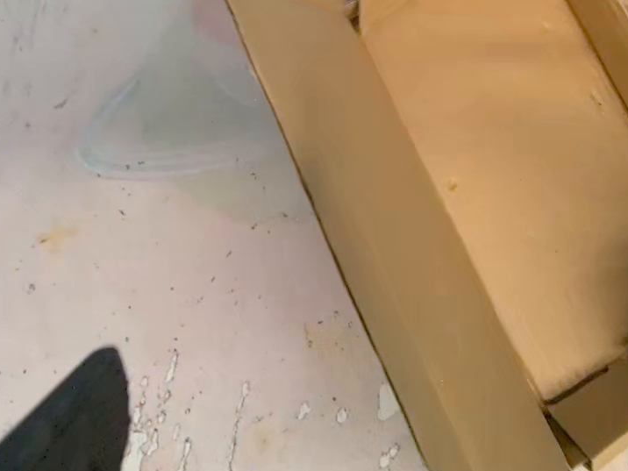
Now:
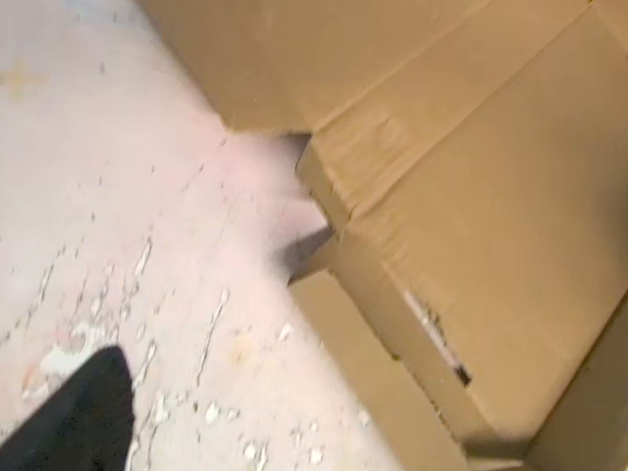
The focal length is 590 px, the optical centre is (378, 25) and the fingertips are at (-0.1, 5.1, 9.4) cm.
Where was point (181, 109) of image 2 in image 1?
[190, 230]
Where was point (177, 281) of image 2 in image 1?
[202, 382]
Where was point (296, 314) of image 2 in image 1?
[312, 394]
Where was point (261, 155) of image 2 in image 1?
[264, 254]
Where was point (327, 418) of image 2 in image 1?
out of view
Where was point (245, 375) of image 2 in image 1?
[271, 457]
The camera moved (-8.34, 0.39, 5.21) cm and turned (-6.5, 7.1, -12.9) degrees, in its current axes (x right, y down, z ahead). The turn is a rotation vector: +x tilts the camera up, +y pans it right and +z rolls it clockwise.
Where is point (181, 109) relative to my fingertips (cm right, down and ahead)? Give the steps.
Match in image 1: (190, 230)
Lens distortion: small
Without the rotation = (190, 230) rotated by (6.5, -7.1, 12.9) degrees = (78, 111)
Disparity in x = 78 - 181 = -103 px
Pixels from centre = 78 - 378 = -300 px
Depth = (focal length × move right - pixels from centre × move ahead) / disparity = (590 × (-8.34) - (-300) × 5.21) / (-103) = (-4920.6 - (-1563)) / (-103) = -3357.6 / (-103) = 32.6 cm
Right of the camera ≈ -10.8 cm
Down from the camera ≈ 4.2 cm
From the fingertips = (right, down, depth) - fingertips = (-10.8, 4.2, 32.6) - (-0.1, 5.1, 9.4) = (-10.7, -0.9, 23.2) cm
Is that point where the fingertips would close? no
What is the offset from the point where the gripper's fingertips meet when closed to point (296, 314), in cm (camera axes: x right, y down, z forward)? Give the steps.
Match in image 1: (312, 394)
Lens distortion: small
Without the rotation = (312, 394) rotated by (6.5, -7.1, 12.9) degrees = (172, 286)
Disparity in x = 172 - 296 = -124 px
Pixels from centre = 172 - 378 = -206 px
Depth = (focal length × move right - pixels from centre × move ahead) / disparity = (590 × (-8.34) - (-206) × 5.21) / (-124) = (-4920.6 - (-1073.26)) / (-124) = -3847.34 / (-124) = 31.0 cm
Right of the camera ≈ -4.2 cm
Down from the camera ≈ 14.1 cm
From the fingertips = (right, down, depth) - fingertips = (-4.2, 14.1, 31.0) - (-0.1, 5.1, 9.4) = (-4.1, 9.0, 21.6) cm
Is that point where the fingertips would close? no
